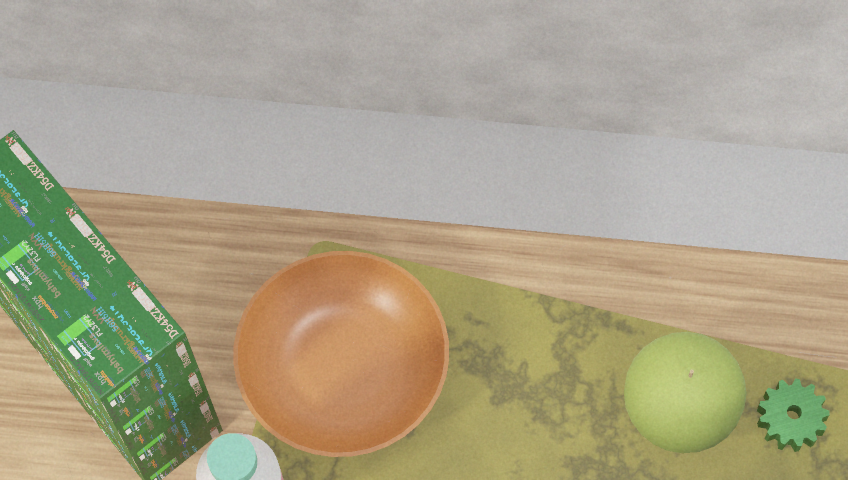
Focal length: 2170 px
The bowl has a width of 0.5 ft.
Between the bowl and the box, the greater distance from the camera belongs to the bowl.
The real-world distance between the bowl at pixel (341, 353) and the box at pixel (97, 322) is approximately 0.8 ft.
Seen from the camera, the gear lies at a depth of 4.8 ft.
